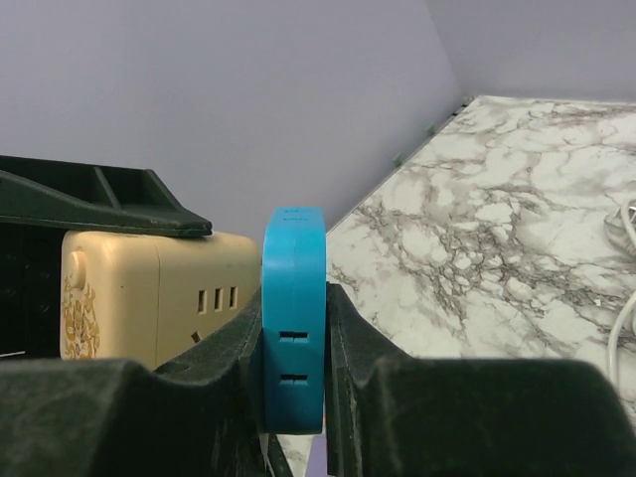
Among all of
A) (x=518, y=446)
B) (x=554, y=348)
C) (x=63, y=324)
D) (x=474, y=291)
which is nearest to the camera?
(x=518, y=446)

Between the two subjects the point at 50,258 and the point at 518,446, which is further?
the point at 50,258

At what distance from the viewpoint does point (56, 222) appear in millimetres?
136

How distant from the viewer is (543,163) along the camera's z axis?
0.596 metres

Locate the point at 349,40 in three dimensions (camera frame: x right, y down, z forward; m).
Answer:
(0.053, -0.377, 0.727)

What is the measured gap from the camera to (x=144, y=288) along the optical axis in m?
0.119

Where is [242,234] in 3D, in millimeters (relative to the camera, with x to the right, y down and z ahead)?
(-156, -15, 779)

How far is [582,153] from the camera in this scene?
56.5cm

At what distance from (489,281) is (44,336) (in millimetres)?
485

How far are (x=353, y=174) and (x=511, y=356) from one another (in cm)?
50.6

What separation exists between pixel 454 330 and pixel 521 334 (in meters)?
0.079

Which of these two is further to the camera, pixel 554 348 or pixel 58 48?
pixel 58 48

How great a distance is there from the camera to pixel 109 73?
589 millimetres

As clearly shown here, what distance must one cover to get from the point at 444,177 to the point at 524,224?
0.200 m

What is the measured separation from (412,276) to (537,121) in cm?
35.8

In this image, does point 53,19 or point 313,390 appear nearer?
point 313,390

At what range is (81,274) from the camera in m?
0.125

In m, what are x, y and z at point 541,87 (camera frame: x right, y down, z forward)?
(0.399, -0.279, 0.700)

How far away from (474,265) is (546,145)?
0.249 meters

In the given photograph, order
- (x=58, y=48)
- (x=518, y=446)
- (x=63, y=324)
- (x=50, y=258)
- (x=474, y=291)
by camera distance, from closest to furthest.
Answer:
1. (x=518, y=446)
2. (x=63, y=324)
3. (x=50, y=258)
4. (x=474, y=291)
5. (x=58, y=48)

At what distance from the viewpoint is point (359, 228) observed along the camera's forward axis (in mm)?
751

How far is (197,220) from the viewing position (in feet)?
0.453

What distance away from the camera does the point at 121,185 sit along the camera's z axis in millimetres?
182
